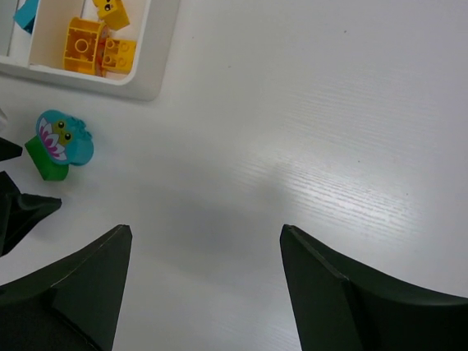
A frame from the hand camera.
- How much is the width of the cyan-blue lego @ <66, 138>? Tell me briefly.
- Maybe 49 millimetres.
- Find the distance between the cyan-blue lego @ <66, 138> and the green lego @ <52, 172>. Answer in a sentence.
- I get 40 millimetres.
